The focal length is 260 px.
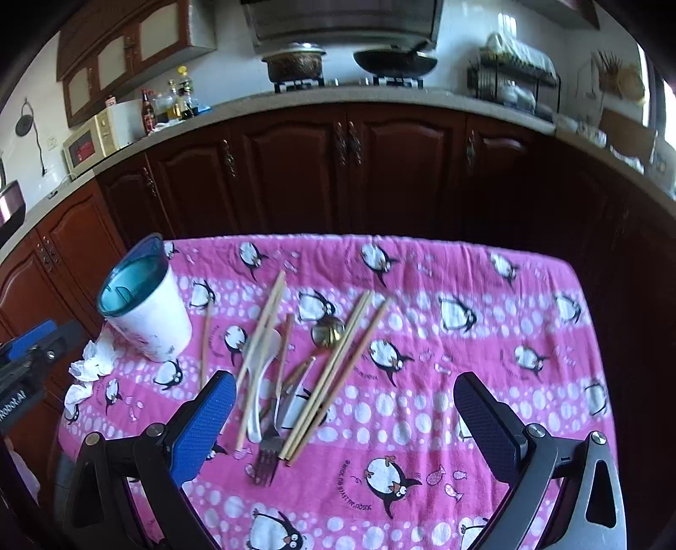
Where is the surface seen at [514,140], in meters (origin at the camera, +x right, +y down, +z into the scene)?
(0.619, -0.573, 0.643)

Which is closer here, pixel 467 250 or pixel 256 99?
pixel 467 250

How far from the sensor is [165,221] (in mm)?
935

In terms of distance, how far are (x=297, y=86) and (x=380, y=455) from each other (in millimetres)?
1184

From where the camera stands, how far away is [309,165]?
2.616 feet

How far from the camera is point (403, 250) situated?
1.155 ft

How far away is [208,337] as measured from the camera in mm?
325

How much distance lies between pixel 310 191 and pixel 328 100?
34.0 cm

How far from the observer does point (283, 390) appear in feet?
0.889

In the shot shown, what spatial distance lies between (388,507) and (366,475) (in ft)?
0.125

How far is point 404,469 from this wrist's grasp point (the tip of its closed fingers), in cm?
15.0

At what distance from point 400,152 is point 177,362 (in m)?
0.841

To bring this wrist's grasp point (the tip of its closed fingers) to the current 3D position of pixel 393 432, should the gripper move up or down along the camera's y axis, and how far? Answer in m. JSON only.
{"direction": "down", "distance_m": 0.092}

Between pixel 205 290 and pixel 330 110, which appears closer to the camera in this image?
pixel 205 290

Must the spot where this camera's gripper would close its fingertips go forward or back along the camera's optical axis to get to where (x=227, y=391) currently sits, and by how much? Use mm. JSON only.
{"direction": "back", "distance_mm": 29}

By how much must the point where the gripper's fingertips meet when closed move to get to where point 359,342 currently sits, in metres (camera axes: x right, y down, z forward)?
(0.022, 0.013, 0.179)

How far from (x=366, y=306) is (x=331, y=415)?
14.9 centimetres

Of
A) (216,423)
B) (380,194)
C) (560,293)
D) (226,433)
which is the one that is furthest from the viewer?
(380,194)

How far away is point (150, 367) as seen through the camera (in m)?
0.291

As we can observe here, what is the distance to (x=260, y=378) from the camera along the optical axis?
0.895ft

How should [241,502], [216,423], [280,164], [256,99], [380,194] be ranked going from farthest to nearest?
[380,194]
[280,164]
[256,99]
[241,502]
[216,423]

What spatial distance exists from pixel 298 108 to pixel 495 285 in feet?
2.475

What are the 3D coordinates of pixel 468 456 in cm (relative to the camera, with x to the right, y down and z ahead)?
(12.5, 15.1, 19.9)

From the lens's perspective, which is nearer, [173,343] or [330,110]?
[173,343]

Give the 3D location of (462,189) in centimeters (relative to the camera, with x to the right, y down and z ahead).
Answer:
(44.4, -40.5, 81.2)

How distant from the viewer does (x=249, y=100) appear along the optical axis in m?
0.609

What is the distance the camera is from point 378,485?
0.192 metres
